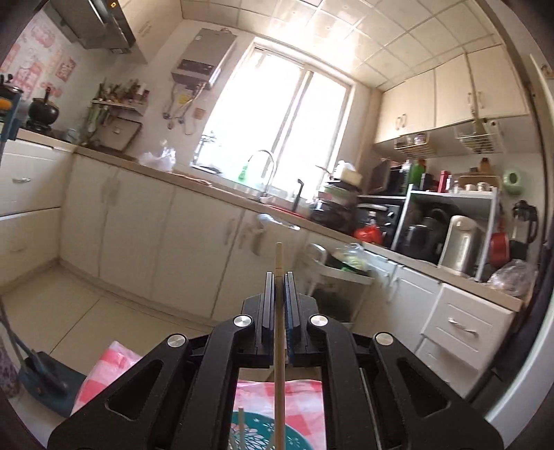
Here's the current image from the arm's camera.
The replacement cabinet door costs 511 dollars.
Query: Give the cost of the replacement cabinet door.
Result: 511 dollars
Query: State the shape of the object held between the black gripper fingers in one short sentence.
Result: It is long, thin and straight.
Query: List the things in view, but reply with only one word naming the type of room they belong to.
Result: Kitchen
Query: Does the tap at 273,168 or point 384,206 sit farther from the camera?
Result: the tap at 273,168
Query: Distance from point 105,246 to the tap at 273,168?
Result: around 4.2 ft
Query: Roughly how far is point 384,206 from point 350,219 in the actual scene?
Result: around 1.1 ft
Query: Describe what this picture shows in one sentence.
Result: A robot gripper holds a thin wooden stick above a teal container on a pink and white cloth, in a kitchen with white cabinets and a bright window.
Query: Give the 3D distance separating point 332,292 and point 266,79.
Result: around 5.8 ft
